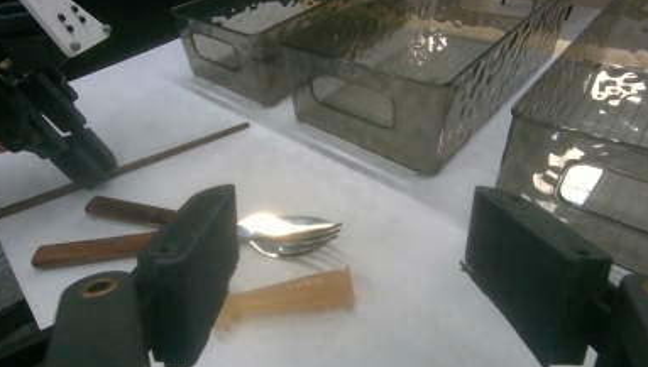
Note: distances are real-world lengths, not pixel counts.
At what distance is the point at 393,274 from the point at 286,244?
2.83 inches

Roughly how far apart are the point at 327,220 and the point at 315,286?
58 millimetres

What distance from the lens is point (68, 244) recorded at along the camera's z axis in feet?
0.825

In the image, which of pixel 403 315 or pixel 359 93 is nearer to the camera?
pixel 403 315

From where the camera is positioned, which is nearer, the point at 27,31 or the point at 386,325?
the point at 386,325

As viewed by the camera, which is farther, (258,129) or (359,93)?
(258,129)

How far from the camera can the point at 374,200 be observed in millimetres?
268

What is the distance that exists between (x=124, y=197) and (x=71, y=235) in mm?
47

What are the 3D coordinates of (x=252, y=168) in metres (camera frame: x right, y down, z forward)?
(-0.060, -0.013, 0.310)

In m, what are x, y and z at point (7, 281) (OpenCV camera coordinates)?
(-0.961, 0.298, 1.091)

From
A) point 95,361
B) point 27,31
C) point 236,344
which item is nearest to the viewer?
point 95,361

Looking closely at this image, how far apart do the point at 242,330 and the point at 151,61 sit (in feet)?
1.432

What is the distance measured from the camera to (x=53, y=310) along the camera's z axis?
0.739ft

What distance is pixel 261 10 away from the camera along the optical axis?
1.620 ft

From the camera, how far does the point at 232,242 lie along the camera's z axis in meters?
0.092

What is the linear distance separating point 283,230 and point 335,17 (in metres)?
0.214

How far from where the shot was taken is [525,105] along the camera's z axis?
214 millimetres

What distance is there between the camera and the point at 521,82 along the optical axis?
35.1cm

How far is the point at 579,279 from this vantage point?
0.068 metres

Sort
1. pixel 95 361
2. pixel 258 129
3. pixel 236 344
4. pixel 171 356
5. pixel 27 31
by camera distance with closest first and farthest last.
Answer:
pixel 95 361 < pixel 171 356 < pixel 236 344 < pixel 27 31 < pixel 258 129

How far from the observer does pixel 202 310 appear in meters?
0.074

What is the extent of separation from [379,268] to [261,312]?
0.246ft

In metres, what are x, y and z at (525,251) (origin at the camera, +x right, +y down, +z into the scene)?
(0.043, 0.015, 0.079)
